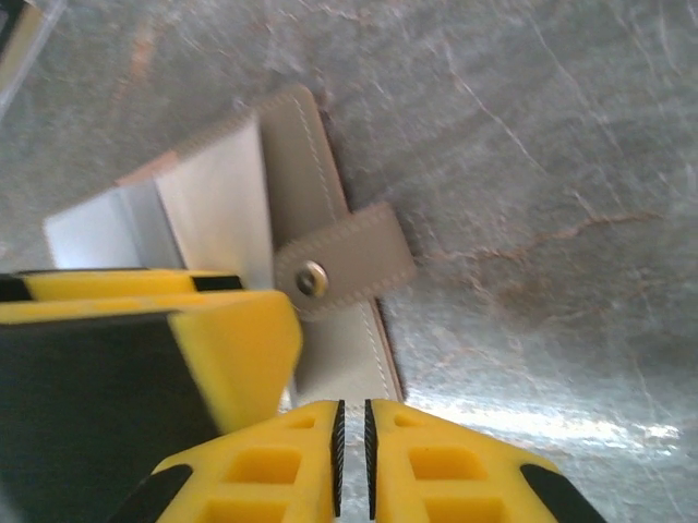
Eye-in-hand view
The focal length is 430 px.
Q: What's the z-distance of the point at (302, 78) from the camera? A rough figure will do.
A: 13 centimeters
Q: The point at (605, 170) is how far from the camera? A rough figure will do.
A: 10 centimeters
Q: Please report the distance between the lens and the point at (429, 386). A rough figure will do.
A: 13 centimeters
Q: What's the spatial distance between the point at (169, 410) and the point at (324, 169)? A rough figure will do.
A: 8 centimeters
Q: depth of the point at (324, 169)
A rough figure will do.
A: 13 centimeters
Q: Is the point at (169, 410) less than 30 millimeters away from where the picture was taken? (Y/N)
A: N
